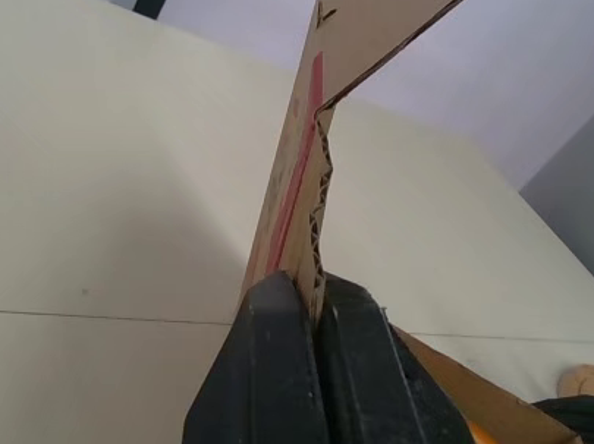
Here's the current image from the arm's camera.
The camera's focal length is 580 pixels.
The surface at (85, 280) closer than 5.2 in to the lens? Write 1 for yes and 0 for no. 0
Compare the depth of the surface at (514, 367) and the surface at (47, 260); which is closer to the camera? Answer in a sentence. In the comparison between the surface at (514, 367) and the surface at (47, 260), the closer to the camera is the surface at (47, 260).
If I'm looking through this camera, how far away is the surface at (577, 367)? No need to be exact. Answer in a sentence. In camera coordinates, the surface at (577, 367) has a depth of 21 in.
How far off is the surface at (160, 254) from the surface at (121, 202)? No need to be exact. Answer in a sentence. The 3D distance between the surface at (121, 202) and the surface at (160, 254) comes to 2 in.
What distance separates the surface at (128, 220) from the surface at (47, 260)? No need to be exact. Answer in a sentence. The estimated distance from the surface at (47, 260) to the surface at (128, 220) is 3 in.
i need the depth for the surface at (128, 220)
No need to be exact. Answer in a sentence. The camera depth at the surface at (128, 220) is 13 in.
